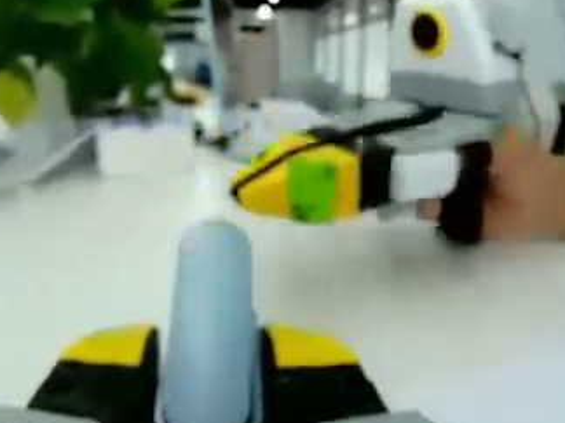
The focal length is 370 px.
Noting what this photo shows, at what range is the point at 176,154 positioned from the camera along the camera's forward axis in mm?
365

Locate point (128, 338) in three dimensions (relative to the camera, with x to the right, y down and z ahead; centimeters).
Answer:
(-4.2, 3.8, 9.7)

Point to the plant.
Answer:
(60,30)

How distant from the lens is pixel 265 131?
41.9cm

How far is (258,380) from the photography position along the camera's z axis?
101mm

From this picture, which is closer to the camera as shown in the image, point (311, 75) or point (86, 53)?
point (86, 53)

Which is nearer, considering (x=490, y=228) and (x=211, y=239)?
(x=211, y=239)

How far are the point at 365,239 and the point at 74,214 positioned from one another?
0.207 meters

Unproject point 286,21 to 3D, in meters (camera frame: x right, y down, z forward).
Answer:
(0.161, -3.321, 5.992)

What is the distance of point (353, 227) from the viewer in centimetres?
26.5

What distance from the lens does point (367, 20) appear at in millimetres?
4886

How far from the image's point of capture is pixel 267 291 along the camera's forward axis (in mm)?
180

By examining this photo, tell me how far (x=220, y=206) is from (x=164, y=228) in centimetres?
5.9

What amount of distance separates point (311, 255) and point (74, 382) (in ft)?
0.532

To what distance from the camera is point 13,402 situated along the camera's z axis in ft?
0.288

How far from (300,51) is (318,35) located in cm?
44.4

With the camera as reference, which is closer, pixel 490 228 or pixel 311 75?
pixel 490 228

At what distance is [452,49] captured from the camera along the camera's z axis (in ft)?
0.556
